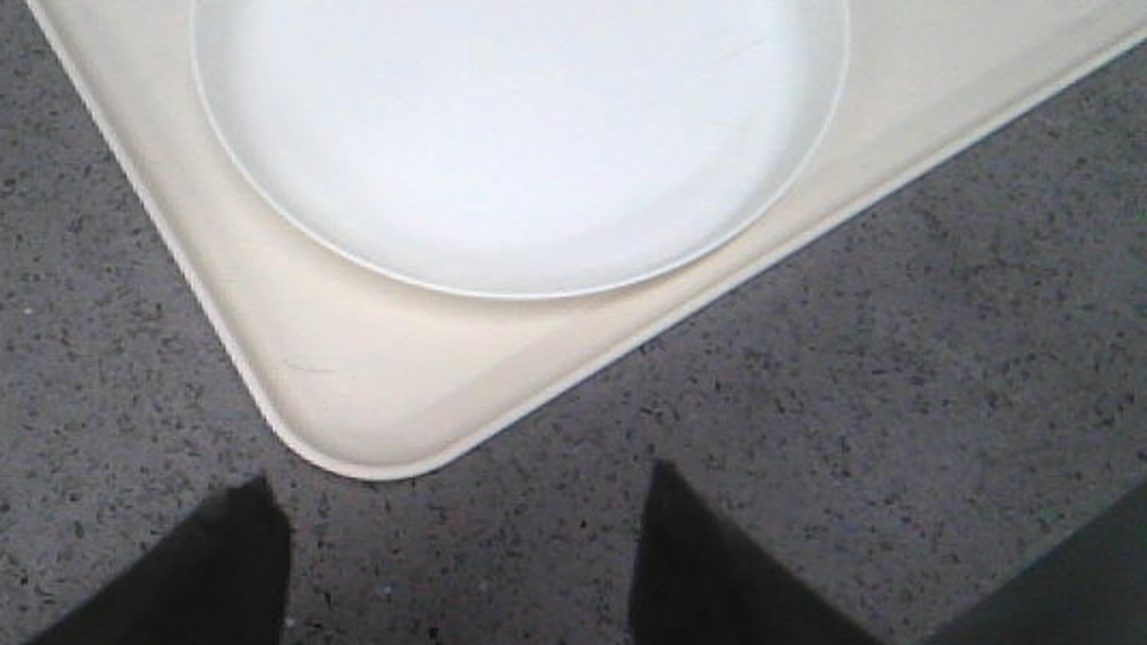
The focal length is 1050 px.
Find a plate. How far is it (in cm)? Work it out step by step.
Pixel: (510, 74)
Edge pixels: (196, 76), (843, 76)
Apparent size = 843 - 196 = 647 px
Physical size ≈ 17.9 cm
Depth = focal length · physical size / apparent size = 1050 · 17.9 / 647 = 29.0 cm
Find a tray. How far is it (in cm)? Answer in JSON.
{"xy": [381, 375], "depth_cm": 27.7}
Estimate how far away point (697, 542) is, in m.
0.105
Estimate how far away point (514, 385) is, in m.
0.275
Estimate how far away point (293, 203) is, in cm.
28.9
